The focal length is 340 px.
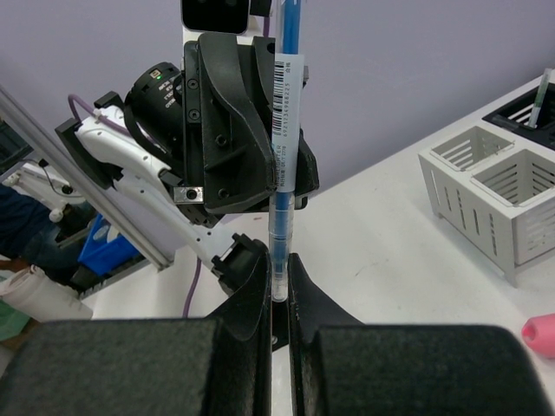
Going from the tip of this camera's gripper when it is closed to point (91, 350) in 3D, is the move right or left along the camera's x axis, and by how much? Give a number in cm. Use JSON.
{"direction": "left", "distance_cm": 1.7}

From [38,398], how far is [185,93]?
0.18m

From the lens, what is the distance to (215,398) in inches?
1.48

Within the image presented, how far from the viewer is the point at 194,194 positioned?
0.631ft

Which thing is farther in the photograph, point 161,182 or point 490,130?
point 490,130

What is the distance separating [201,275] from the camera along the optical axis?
0.75 metres

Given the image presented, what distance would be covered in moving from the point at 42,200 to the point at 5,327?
1.19 meters

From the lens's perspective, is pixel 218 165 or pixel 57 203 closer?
pixel 218 165

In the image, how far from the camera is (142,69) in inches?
24.74

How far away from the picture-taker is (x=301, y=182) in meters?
0.12

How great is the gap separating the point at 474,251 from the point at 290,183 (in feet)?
1.56

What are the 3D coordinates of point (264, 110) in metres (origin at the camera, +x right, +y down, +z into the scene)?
(-0.010, -0.051, 0.169)

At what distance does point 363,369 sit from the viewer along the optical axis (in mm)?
31

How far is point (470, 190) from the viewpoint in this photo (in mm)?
416

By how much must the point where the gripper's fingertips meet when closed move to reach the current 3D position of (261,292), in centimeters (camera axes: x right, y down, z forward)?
(-0.5, 0.5, -5.1)

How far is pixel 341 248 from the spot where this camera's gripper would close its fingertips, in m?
0.49

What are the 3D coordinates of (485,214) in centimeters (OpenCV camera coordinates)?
(24.3, 0.1, 40.9)

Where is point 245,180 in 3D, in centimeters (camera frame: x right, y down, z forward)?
(-1.7, -1.5, 15.5)

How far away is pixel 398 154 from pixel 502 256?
0.38 m

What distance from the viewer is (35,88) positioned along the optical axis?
0.61 metres

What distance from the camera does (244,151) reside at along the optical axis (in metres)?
0.15

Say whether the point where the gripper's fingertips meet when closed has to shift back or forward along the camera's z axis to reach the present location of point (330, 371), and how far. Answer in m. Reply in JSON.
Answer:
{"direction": "back", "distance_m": 0.115}

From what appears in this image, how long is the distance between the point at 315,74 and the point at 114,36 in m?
0.38

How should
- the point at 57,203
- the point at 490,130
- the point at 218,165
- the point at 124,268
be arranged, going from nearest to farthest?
the point at 218,165 < the point at 490,130 < the point at 124,268 < the point at 57,203

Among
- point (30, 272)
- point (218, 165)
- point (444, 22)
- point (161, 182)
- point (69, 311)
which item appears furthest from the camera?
point (69, 311)

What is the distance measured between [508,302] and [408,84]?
498 millimetres

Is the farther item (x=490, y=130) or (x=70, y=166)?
(x=70, y=166)
